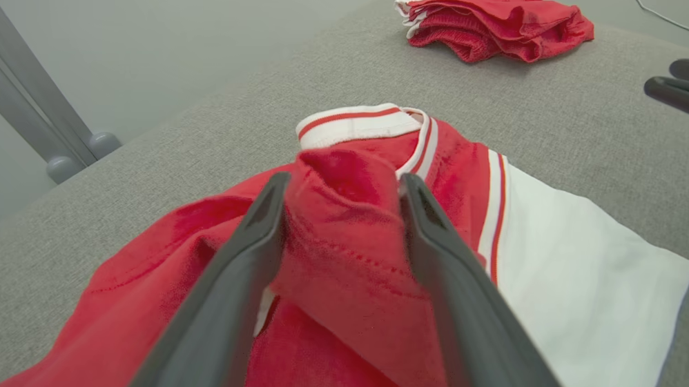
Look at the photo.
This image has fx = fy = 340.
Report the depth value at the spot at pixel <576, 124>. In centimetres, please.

Maybe 26.9 centimetres.

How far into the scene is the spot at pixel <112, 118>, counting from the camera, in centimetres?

Estimated at 52.4 centimetres.

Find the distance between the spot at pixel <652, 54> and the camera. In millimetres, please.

That's 343 millimetres.

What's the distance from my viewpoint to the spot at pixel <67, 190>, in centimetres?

It's roughly 26.2 centimetres from the lens.

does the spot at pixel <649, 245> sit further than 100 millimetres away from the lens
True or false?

True.

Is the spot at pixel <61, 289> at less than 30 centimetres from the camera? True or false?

True.

